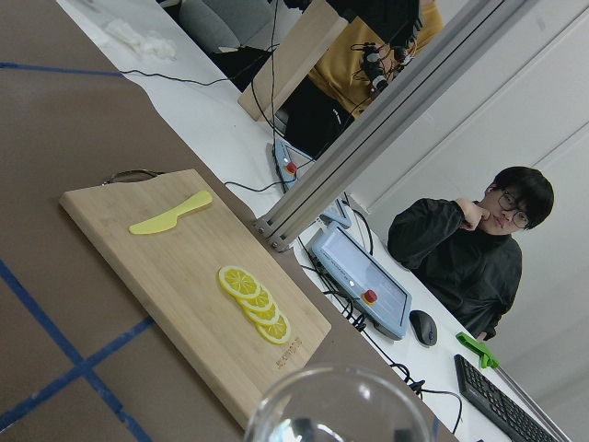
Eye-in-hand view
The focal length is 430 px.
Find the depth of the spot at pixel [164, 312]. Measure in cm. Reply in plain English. The distance between the lens and the spot at pixel [164, 312] is 45.1 cm.
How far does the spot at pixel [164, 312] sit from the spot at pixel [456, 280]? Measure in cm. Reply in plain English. The Euclidean distance from the spot at pixel [456, 280] to the spot at pixel [164, 312] measures 118.7 cm.
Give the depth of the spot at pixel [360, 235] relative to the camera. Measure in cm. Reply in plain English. The spot at pixel [360, 235] lies at roughly 129.4 cm from the camera.
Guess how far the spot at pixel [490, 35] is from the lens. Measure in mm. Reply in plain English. Along the camera's viewing axis, the spot at pixel [490, 35] is 524 mm out.
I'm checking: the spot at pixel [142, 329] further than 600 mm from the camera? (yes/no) no
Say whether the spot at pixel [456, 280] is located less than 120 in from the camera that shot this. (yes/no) yes
